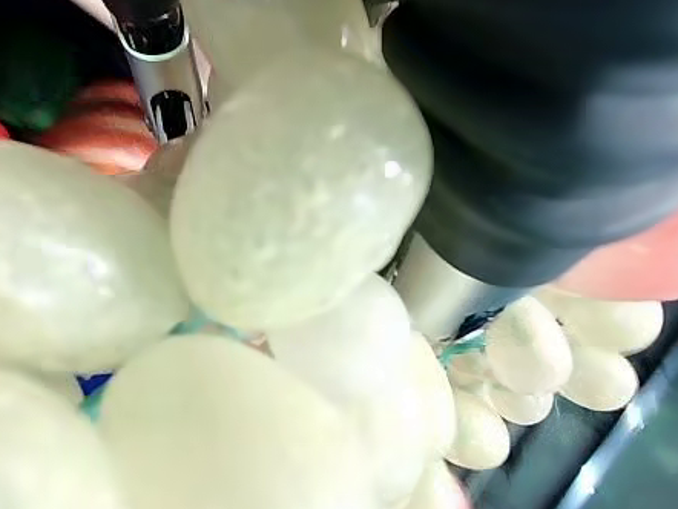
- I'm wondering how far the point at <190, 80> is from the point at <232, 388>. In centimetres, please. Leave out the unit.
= 8.2
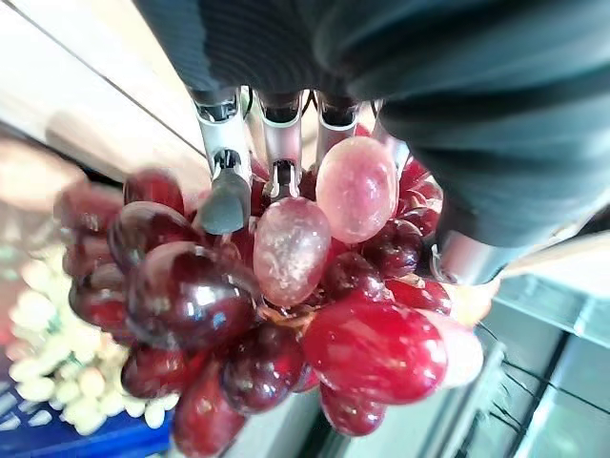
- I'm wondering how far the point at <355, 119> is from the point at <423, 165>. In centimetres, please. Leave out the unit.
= 6.7
